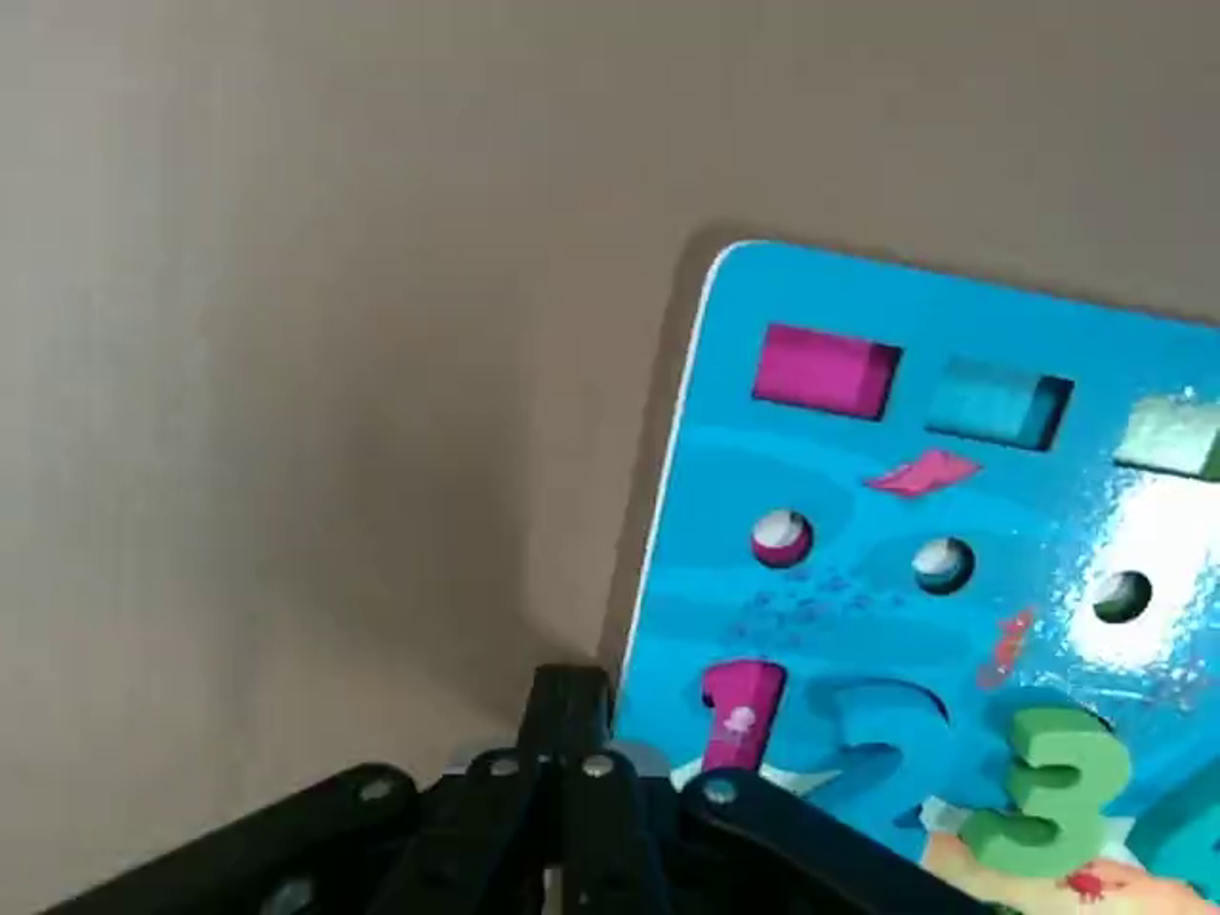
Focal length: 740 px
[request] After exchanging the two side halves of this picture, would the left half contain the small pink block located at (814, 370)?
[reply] yes
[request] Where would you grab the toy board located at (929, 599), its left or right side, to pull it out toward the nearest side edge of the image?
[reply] right
